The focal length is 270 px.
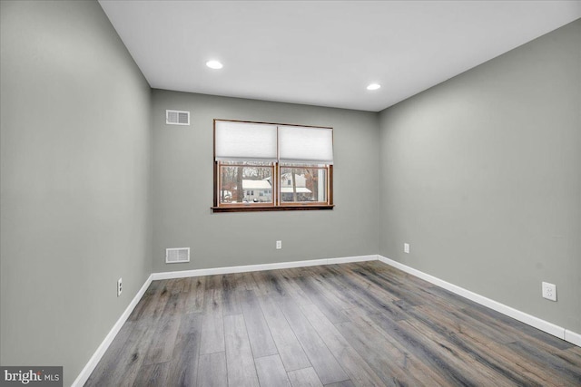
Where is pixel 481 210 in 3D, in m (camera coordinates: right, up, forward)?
(1.98, -0.18, 2.80)

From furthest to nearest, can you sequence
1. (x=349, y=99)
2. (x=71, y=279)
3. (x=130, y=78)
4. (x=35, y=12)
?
(x=349, y=99) > (x=130, y=78) > (x=71, y=279) > (x=35, y=12)

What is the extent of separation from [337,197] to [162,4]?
10.5 ft

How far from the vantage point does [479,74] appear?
2799 millimetres

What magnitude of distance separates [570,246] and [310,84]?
9.47 ft

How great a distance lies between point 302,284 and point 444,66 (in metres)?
2.92

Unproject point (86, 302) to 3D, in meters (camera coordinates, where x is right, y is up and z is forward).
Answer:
(-1.28, -0.69, 1.70)

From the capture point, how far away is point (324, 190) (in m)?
4.31

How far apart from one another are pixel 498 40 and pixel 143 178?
12.3ft

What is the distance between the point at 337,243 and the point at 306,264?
0.60 m

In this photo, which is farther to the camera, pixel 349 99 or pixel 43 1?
pixel 349 99

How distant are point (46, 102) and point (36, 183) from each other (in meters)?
0.40

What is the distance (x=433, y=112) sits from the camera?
3.38 m

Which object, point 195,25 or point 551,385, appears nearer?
point 551,385

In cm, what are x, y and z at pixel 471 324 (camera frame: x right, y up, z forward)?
(157, -114, 234)

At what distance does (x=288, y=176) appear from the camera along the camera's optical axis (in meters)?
4.14

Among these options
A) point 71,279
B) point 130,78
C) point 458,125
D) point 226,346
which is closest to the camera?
point 71,279

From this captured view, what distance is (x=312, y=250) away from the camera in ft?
13.6

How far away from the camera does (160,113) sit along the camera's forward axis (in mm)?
3496

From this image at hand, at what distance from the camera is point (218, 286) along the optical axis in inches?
128

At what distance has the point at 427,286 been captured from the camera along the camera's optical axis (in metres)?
3.26

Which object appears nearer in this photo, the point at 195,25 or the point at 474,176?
the point at 195,25

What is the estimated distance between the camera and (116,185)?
2.22m
